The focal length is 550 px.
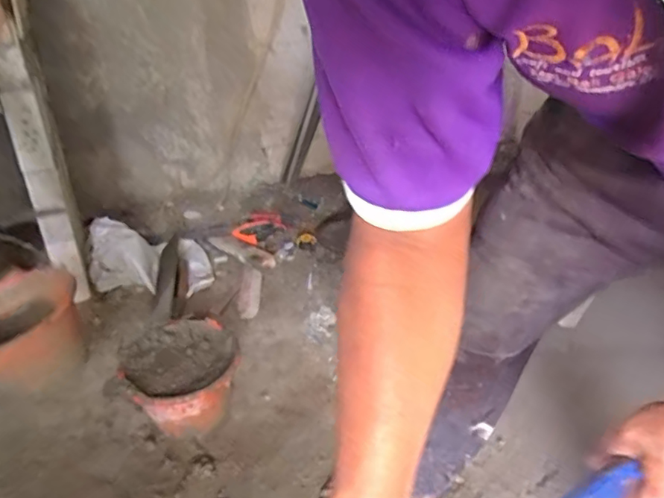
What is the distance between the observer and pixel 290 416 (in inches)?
45.06

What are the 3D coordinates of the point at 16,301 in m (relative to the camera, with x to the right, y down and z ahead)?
(-0.588, 0.098, 1.015)

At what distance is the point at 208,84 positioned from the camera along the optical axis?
1.708 metres

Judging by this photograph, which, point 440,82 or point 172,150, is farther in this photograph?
point 172,150

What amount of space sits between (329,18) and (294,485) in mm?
915

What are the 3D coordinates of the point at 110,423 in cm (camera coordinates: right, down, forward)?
(-45.8, 36.0, 112.7)

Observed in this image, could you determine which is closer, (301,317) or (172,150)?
(301,317)

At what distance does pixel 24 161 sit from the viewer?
3.851 feet

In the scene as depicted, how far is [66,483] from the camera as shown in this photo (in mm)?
1007

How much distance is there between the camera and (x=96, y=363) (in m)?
1.215

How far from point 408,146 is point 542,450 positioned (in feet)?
3.094

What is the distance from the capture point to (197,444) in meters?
1.091

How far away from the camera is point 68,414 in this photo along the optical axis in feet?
3.598

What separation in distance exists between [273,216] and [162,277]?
412 mm

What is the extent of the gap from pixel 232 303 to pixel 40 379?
1.850 feet

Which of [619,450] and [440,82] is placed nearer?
[440,82]

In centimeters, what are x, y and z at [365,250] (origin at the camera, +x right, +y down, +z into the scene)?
(2.3, 0.1, 38.2)

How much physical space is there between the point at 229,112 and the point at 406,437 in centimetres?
158.9

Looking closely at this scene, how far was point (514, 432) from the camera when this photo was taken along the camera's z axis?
107.9 cm

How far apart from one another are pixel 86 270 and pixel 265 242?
494 mm

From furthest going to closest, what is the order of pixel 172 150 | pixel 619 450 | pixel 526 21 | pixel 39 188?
pixel 172 150 > pixel 39 188 > pixel 619 450 > pixel 526 21

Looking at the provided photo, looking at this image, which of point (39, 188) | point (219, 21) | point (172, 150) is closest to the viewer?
point (39, 188)

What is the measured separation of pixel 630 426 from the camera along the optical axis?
0.450 metres
